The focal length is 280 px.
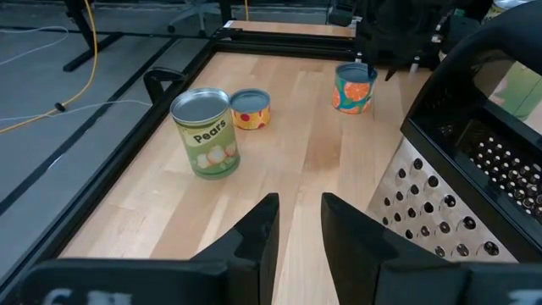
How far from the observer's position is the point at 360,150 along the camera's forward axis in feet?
1.264

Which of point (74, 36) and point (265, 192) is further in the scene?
point (74, 36)

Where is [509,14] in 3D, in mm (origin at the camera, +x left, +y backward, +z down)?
(-92, -105, -54)

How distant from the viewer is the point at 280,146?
1.299 ft

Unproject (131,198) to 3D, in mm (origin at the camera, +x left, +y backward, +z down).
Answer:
(176, -339, 54)

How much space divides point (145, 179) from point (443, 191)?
1.111 feet

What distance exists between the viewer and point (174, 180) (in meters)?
0.357

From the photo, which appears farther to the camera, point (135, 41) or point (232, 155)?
point (135, 41)

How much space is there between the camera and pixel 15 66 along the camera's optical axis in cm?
228.5

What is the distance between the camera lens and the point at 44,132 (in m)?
1.693

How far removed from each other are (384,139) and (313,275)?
22.8 cm

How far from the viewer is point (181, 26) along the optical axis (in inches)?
107.41

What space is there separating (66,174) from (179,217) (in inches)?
59.36

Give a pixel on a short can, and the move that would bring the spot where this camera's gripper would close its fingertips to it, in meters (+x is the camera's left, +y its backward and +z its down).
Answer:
(251, 108), offset (0.044, -0.300, -0.089)

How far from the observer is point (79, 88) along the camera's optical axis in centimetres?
203.1

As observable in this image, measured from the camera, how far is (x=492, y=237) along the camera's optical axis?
0.386ft

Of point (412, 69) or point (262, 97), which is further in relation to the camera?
point (412, 69)

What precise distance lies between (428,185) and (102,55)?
2.898 m
